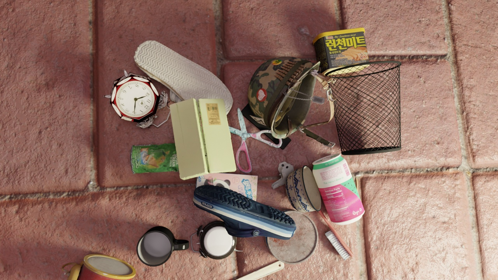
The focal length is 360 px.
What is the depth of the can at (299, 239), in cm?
89.9
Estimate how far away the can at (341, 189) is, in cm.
90.1
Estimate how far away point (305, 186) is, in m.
0.858
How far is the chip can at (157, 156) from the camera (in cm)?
86.9
